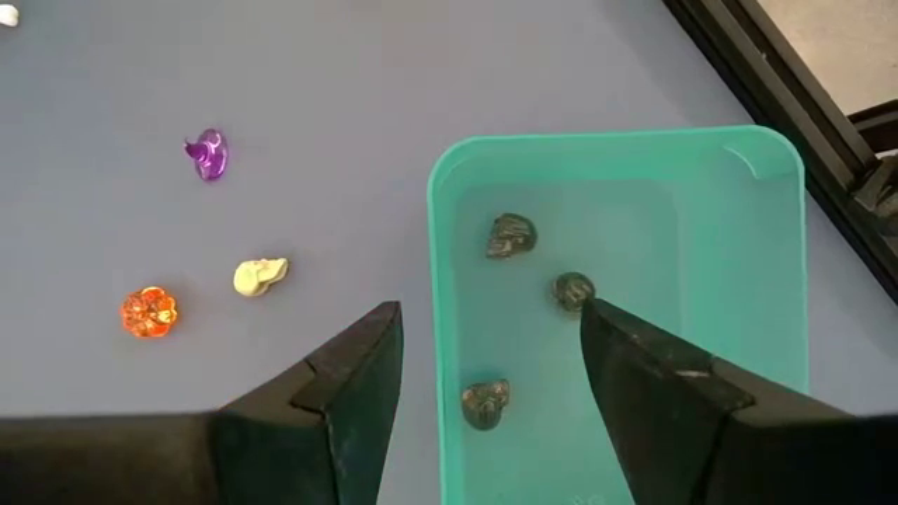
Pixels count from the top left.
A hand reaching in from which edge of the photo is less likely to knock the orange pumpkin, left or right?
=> right
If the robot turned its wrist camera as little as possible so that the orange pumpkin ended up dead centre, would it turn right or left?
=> left
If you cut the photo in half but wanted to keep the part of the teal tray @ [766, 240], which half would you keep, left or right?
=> right
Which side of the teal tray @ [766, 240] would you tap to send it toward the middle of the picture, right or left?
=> right
